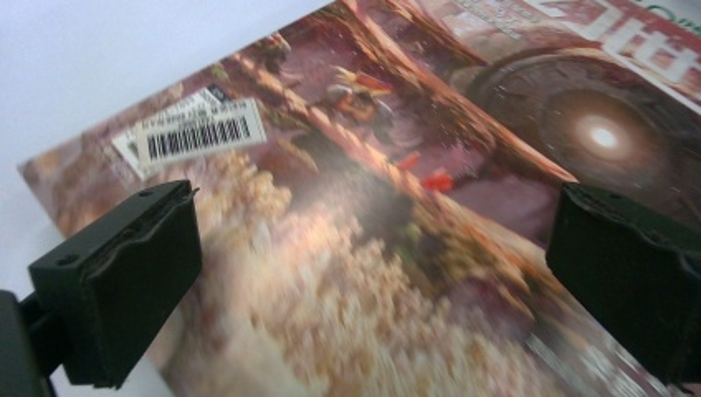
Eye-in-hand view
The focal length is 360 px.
If this picture were projected onto a translucent screen, which side would the barcode label near (x=220, y=128) be on for someone watching from behind it: right or left?
Answer: Right.
Suppose a bug flipped the camera feed horizontally. Would the book near (x=429, y=106) then show up to the right or left of the barcode label near (x=220, y=128)?
Answer: Left.
